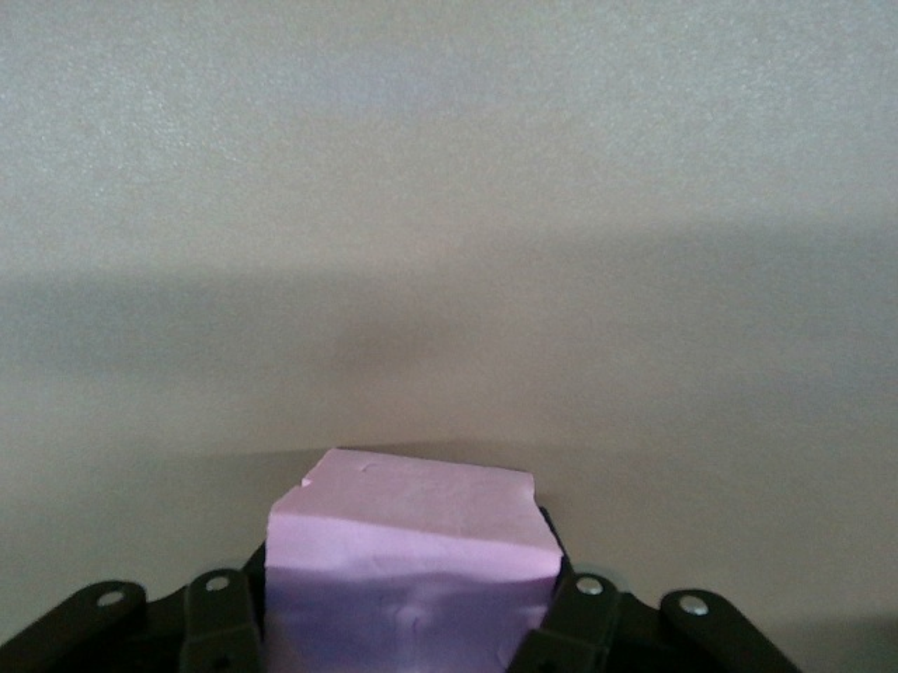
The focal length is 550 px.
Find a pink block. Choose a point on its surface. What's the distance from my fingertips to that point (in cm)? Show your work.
Where the fingertips would meet: pixel (419, 548), depth ~ 16.4 cm
Pink block: pixel (410, 564), depth ~ 11.6 cm
Forward = object depth - fingertip depth = 11.6 - 16.4 = -4.8 cm
Right of the fingertips ~ 0.1 cm
Down from the fingertips ~ -1.5 cm
Distance = sqrt(forward**2 + right**2 + down**2) = sqrt((-4.8)**2 + 0.1**2 + (-1.5)**2) = 5.0 cm
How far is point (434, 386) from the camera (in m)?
0.162
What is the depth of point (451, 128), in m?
0.143
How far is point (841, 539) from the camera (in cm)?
17.4
